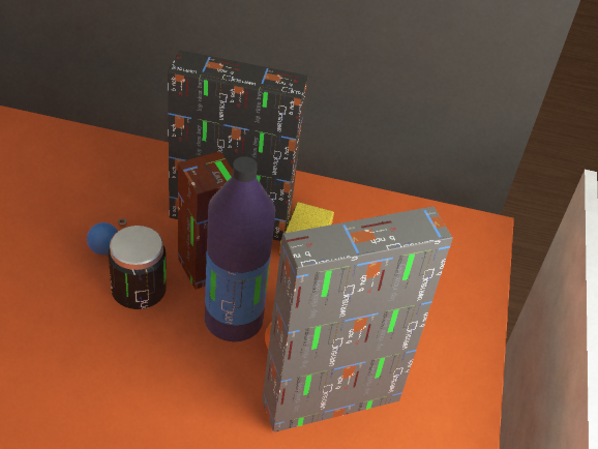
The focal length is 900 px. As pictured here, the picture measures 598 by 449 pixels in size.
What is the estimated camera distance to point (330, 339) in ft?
3.587

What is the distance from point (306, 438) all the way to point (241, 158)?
0.391m

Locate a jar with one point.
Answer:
(138, 267)

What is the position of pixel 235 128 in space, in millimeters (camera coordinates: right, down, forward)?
(-93, -139, 1308)

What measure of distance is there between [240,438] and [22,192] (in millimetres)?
575

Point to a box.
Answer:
(350, 313)

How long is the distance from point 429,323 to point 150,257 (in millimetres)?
435

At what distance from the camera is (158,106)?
5.863ft

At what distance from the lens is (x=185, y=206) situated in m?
1.290

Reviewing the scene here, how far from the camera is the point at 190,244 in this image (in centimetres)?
132.2

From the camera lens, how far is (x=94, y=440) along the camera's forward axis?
46.50 inches

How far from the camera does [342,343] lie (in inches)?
43.68

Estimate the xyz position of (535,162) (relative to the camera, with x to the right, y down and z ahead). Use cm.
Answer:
(68.3, -17.8, 259.3)

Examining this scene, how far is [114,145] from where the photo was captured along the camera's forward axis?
1579mm

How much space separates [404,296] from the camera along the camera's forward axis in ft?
3.535

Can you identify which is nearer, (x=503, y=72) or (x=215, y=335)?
(x=215, y=335)

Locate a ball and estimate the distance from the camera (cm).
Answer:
(100, 237), 136.7 cm

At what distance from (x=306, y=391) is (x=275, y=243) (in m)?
0.348

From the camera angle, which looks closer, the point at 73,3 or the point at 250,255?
the point at 250,255

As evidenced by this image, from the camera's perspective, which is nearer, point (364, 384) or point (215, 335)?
point (364, 384)
